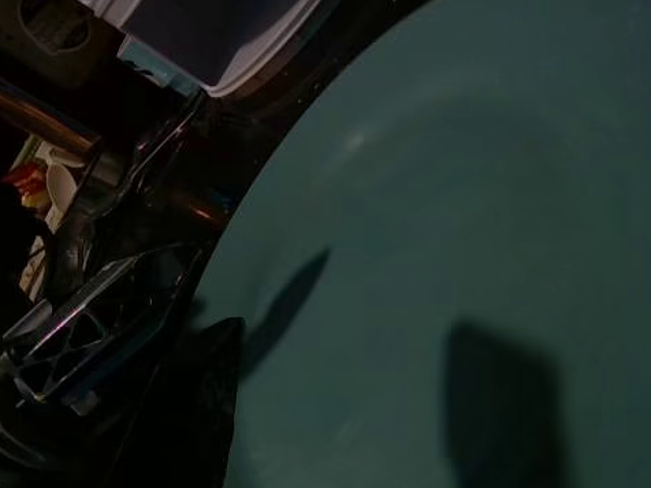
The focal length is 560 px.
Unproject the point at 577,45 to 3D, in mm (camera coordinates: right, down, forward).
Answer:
(66, -52, 138)

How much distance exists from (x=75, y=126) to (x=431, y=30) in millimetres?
554

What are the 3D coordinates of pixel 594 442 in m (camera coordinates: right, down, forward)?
(0.047, 0.034, 0.091)

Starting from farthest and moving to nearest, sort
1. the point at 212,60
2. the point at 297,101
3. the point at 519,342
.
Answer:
1. the point at 212,60
2. the point at 297,101
3. the point at 519,342

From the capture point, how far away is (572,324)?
4.35 inches

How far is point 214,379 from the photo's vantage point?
0.091m

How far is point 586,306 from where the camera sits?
0.359ft

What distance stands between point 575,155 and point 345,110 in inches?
4.70

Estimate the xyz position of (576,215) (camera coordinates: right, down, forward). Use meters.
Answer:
(0.059, -0.007, 0.125)

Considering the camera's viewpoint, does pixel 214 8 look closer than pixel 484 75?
No

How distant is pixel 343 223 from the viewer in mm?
216

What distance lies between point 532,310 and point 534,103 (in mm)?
65

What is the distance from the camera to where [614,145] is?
0.120 metres

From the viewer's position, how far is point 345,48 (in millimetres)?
328

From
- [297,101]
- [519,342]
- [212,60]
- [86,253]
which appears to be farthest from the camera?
[86,253]

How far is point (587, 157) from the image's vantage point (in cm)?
12.8

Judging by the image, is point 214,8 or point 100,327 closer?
point 100,327

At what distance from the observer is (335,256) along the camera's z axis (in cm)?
20.9

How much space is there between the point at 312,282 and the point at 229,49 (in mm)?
310

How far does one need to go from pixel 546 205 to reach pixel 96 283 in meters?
0.149

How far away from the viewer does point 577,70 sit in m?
0.137

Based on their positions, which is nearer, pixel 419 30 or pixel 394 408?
pixel 394 408
